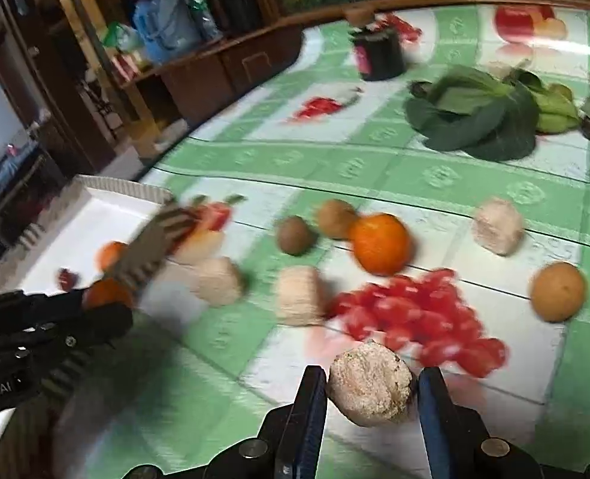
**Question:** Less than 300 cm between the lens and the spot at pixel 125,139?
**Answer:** No.

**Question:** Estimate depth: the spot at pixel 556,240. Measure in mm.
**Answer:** Roughly 162 mm.

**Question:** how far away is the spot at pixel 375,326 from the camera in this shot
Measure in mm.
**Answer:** It's 170 mm away.

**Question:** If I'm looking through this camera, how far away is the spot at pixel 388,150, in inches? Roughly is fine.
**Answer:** The camera is 11 in from the spot at pixel 388,150.

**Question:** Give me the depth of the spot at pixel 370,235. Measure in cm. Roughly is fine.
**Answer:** Around 18 cm.

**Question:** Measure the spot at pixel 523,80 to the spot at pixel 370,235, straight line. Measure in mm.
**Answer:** Looks like 203 mm.

